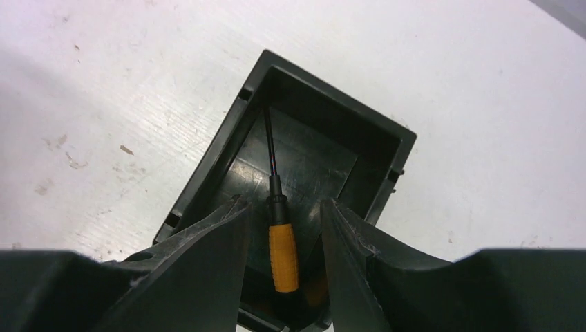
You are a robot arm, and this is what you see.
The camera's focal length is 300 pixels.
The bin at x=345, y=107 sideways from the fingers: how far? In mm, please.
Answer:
40 mm right
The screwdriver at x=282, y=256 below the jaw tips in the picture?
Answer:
yes
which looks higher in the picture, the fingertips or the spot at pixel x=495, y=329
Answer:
the fingertips
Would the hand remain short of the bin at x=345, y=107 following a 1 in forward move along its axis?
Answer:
yes
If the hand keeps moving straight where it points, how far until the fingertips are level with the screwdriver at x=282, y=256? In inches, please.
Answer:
0.6 in
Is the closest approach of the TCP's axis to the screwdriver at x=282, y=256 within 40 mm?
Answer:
no
